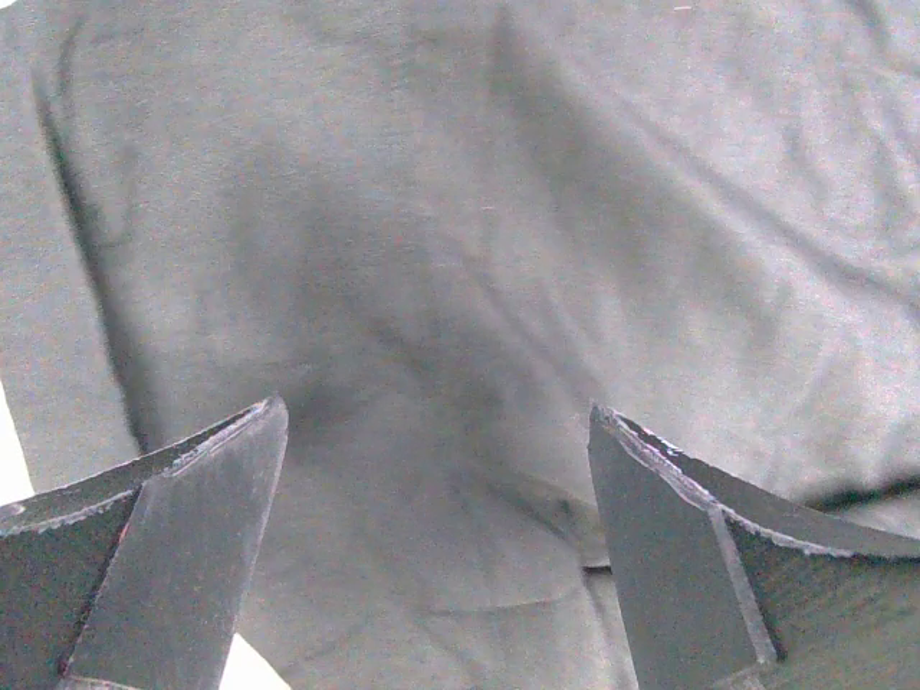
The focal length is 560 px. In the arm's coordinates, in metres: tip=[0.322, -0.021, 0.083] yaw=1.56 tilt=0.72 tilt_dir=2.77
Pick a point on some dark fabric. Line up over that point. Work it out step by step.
Dark fabric: at (446, 222)
Going straight down, the gripper lands at: (386, 354)
Error right in the picture ~ 0.022 m
Error up in the picture ~ 0.051 m
Picture right, in the arm's axes = (cos(yaw), sin(yaw)) = (cos(1.56), sin(1.56)) = (0.011, 1.000)
Picture up, in the arm's axes = (-sin(yaw), cos(yaw)) = (-1.000, 0.011)
Move = error right * picture right + error up * picture up = 0.022 * (0.011, 1.000) + 0.051 * (-1.000, 0.011) = (-0.051, 0.023) m
Target = tip + move = (0.322, -0.021) + (-0.051, 0.023) = (0.271, 0.002) m
Distance to move = sqrt((-0.051)**2 + 0.023**2) = 0.056 m
Lined up before the move (within 0.02 m)? 0.056 >= 0.02, so no
